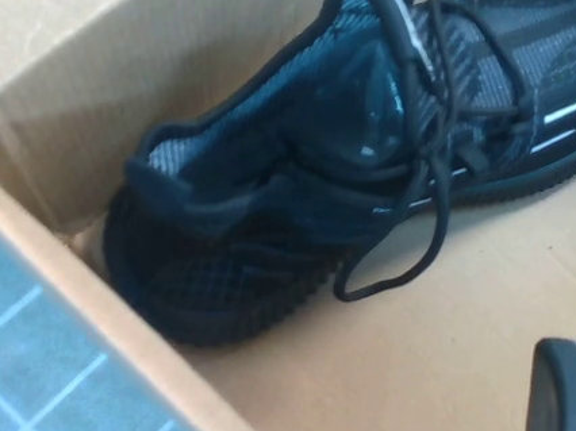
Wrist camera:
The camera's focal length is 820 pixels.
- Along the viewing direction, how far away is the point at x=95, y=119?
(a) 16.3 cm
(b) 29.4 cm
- b
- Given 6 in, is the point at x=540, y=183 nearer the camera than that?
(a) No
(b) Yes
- a
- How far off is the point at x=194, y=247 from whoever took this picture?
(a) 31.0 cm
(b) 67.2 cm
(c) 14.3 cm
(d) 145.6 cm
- a
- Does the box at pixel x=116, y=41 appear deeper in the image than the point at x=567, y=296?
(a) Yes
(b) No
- b
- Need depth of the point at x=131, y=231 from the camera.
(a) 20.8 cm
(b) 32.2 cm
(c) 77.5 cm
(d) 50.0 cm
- b
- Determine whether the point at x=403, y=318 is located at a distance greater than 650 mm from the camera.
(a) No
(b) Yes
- a
